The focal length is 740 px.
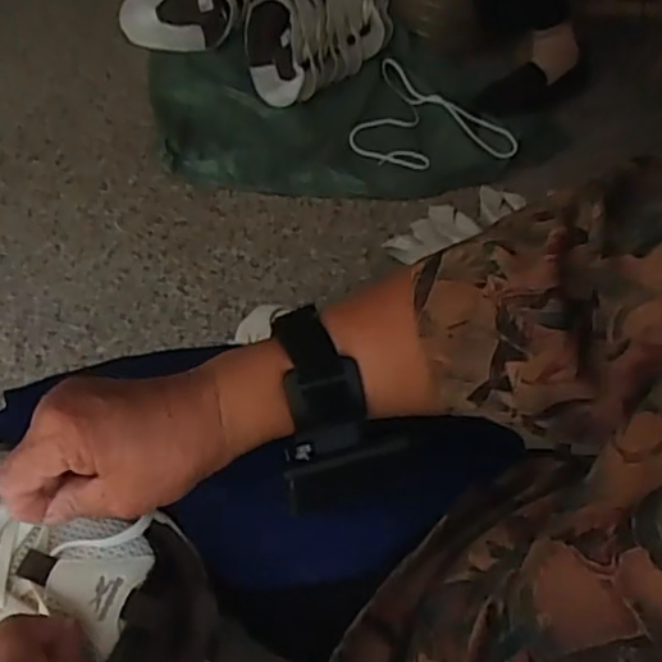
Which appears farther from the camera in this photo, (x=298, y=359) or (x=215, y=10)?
(x=215, y=10)

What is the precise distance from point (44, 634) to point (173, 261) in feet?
2.795

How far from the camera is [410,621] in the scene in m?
0.374

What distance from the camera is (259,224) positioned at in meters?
1.192

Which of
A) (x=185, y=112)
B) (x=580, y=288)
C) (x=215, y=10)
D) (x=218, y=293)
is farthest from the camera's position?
(x=215, y=10)

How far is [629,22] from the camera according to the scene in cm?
144.6

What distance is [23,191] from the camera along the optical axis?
3.897ft

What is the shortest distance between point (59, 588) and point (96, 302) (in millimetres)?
755

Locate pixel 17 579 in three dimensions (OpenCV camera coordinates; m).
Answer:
(-0.161, 0.127, 0.362)

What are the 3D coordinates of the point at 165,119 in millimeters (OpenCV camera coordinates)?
(-300, -379, 1315)

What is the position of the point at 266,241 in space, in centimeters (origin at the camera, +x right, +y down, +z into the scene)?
(-10.5, -14.1, 117.2)

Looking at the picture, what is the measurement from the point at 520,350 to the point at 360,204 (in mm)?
911

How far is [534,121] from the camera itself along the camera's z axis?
1457 mm

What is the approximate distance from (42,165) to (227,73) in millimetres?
390

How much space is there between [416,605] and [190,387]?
0.158m

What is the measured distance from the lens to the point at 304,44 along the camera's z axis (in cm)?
137.8

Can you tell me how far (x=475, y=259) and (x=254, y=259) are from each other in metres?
0.827

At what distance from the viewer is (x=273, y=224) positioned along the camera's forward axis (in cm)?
119.3

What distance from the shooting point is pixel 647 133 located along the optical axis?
151.3 centimetres

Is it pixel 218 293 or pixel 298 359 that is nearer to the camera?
pixel 298 359

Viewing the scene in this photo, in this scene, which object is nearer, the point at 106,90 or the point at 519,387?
the point at 519,387

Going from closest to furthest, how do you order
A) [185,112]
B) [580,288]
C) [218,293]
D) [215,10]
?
[580,288], [218,293], [185,112], [215,10]

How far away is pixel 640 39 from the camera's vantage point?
4.789 feet
